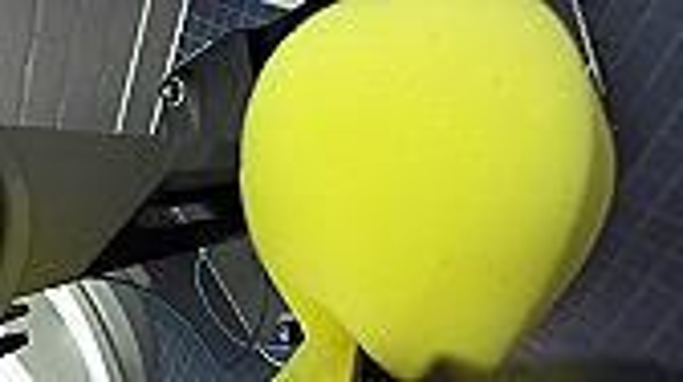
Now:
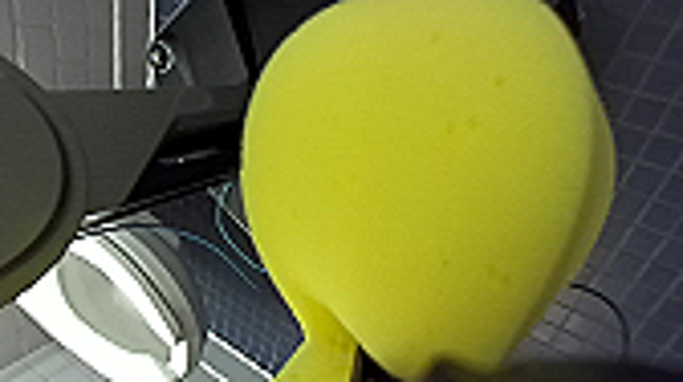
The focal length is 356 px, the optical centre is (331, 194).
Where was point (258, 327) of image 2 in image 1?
out of view
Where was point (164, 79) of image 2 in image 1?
[172, 115]
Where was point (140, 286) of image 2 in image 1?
[93, 334]
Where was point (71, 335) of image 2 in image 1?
[0, 377]
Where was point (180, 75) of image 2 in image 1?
[188, 114]
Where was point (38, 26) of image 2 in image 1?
[56, 43]
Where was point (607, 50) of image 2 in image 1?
[627, 158]
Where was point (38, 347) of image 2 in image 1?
out of view
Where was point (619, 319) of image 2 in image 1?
out of view
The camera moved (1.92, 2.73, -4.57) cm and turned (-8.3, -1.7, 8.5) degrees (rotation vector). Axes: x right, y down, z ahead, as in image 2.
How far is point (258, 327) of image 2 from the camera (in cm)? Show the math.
Match in image 1: out of view, so can't triangulate
Depth ≈ 112.7 cm
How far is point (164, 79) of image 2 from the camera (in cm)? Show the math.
Match in image 1: (172, 115)
Lens distortion: small
Corrected for the turn = (172, 115) rotated by (8.3, 1.7, -8.5) degrees = (165, 85)
Shift in y = 85 - 79 = 6 px, too small to triangulate
Depth ≈ 67.2 cm
